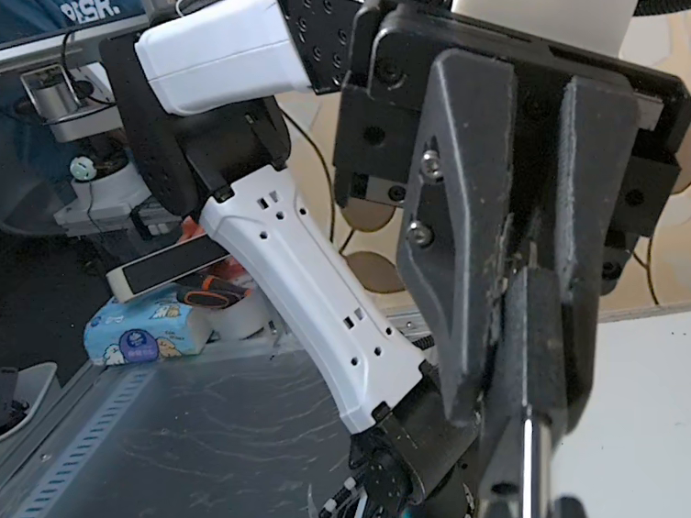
<question>Need depth of the padlock at x=534, y=325 from the camera. Use cm. Reply in plain English.</question>
<answer>Along the camera's viewing axis, the padlock at x=534, y=325 is 11.2 cm out.</answer>
<question>What is the direct line distance between the surface at x=613, y=12 and the surface at x=14, y=202, in cm? Reply in plain English.</question>
<answer>Taking depth into account, the surface at x=613, y=12 and the surface at x=14, y=202 are 182.5 cm apart.</answer>
<question>dist the padlock at x=534, y=325 to the surface at x=62, y=471, in cm? Reply in plain English.</question>
<answer>The real-world distance between the padlock at x=534, y=325 and the surface at x=62, y=471 is approximately 81.0 cm.</answer>
<question>What distance separates the surface at x=613, y=12 from the camera, in cm? Reply in plain English.</question>
<answer>The distance between the camera and the surface at x=613, y=12 comes out to 14.9 cm.</answer>
